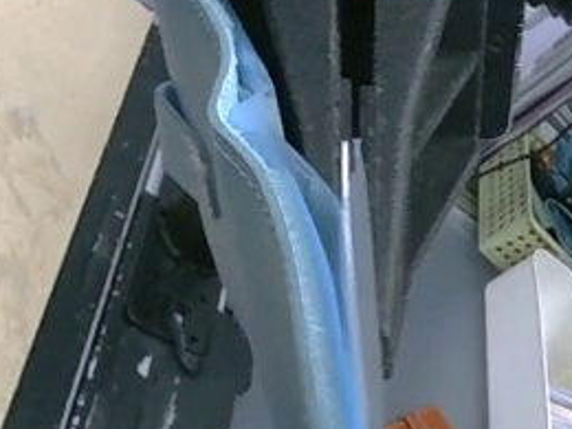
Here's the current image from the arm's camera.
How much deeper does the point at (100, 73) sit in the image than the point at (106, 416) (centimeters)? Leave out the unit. 19.1
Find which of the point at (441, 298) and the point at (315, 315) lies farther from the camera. point at (441, 298)
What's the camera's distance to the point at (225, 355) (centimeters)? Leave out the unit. 67.2
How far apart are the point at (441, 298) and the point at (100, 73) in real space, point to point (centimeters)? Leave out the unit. 40.2
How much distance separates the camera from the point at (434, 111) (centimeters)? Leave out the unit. 17.1
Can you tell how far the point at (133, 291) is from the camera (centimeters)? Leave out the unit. 65.4
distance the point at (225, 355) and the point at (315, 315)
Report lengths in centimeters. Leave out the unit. 56.2
